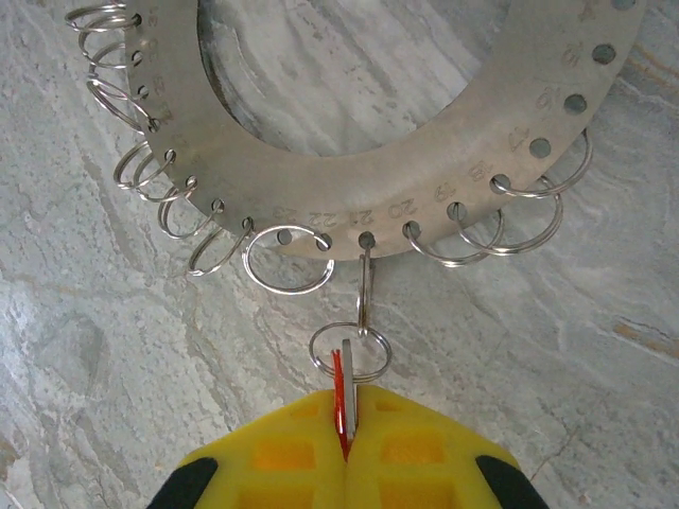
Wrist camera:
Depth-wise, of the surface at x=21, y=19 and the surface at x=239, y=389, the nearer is the surface at x=239, y=389.
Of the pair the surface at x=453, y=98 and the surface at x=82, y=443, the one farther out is the surface at x=82, y=443.
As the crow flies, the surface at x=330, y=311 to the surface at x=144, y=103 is 0.088 meters.
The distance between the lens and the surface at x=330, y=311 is 0.118 meters.
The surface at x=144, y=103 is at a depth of 0.131 meters.
